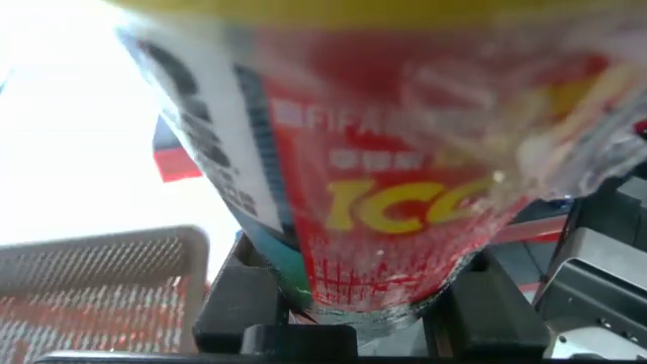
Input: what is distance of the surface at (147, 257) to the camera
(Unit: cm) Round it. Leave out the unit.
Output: 41
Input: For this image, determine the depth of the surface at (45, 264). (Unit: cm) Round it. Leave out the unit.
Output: 39
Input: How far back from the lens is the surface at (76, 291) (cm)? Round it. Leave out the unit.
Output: 42
